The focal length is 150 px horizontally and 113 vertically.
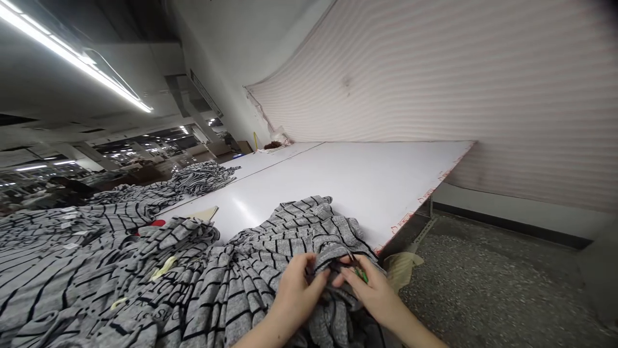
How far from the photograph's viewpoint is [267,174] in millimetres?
1444

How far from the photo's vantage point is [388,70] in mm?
845

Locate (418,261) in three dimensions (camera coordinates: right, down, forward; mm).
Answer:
(714, 753, 973)

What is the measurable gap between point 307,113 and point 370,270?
1741mm

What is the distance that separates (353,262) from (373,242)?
18.3cm

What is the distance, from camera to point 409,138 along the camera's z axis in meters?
1.093

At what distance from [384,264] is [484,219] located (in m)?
1.023

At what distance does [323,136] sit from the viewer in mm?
1666

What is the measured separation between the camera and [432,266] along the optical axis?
98.2cm

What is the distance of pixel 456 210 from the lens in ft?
4.484

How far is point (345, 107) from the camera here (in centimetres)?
122.9

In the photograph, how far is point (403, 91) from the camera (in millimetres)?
867

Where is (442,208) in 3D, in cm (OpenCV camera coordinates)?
(124.8, 41.8, 139.7)

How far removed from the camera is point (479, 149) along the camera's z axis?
36.10 inches

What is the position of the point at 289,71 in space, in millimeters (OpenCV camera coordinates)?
(-178, -1269, 1399)

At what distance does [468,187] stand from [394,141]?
678 mm

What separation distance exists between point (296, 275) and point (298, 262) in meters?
0.026
